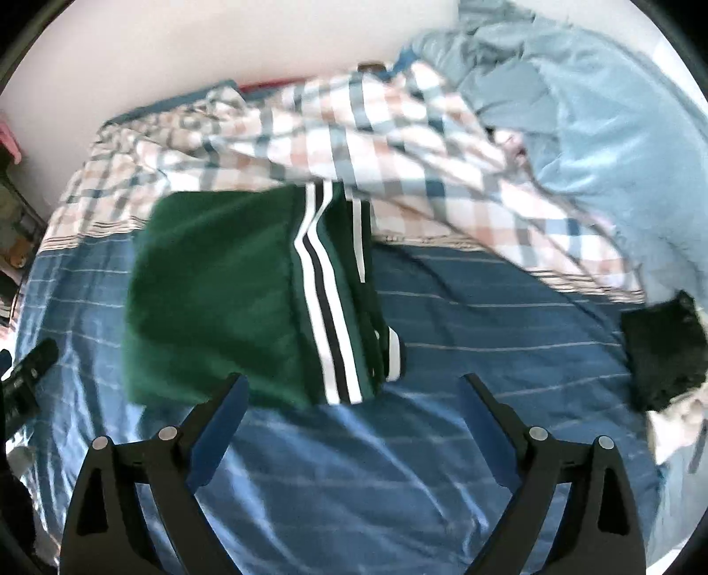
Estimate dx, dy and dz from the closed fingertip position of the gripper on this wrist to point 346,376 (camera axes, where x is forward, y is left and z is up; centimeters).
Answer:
(19.9, 0.9, -6.0)

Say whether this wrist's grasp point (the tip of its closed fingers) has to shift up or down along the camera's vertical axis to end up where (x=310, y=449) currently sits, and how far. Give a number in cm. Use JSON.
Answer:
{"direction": "down", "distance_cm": 15.2}

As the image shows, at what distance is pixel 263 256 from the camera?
0.381 m

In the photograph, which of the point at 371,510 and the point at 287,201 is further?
the point at 287,201

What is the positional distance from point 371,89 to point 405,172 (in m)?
0.229

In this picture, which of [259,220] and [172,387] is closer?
[172,387]

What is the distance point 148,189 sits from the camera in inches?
16.87

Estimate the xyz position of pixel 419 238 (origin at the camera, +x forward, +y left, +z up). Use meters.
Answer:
(0.406, -0.103, 0.094)

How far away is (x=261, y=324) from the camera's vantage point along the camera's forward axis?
13.69 inches

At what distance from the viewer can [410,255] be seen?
0.406m

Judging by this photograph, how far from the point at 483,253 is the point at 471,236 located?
0.037 meters

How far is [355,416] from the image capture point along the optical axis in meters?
0.327

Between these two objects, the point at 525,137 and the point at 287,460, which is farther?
the point at 525,137

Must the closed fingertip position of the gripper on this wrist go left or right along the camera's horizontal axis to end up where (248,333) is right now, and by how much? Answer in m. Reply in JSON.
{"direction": "left", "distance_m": 0.139}

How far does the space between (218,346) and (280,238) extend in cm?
18.1

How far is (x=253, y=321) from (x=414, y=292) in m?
0.230

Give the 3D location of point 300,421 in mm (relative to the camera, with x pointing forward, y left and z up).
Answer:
(316, 66, -156)

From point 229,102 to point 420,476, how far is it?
91.7 cm

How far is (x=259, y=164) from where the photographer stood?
17.14 inches

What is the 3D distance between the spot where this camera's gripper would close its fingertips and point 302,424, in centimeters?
23.1

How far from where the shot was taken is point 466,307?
381 millimetres

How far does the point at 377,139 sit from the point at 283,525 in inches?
24.52

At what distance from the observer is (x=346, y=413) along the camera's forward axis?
328 millimetres

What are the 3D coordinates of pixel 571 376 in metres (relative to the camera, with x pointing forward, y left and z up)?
(0.343, -0.380, -0.134)

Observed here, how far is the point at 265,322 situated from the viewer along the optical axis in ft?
1.145
